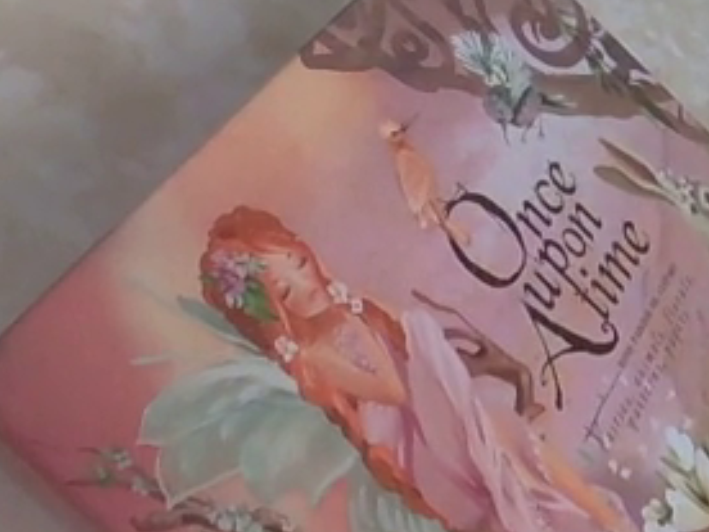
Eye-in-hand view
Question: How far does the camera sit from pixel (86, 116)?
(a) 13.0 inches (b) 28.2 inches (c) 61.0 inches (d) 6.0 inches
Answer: (a)

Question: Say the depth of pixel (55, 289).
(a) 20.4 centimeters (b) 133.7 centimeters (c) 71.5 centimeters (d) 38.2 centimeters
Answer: (a)

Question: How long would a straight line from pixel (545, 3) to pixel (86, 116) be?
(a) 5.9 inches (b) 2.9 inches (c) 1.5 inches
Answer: (a)

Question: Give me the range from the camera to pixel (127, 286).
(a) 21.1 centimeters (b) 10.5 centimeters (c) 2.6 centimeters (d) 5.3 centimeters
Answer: (a)

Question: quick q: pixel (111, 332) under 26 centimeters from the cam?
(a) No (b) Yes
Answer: (b)

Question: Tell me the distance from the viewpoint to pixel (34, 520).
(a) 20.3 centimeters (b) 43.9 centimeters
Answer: (a)

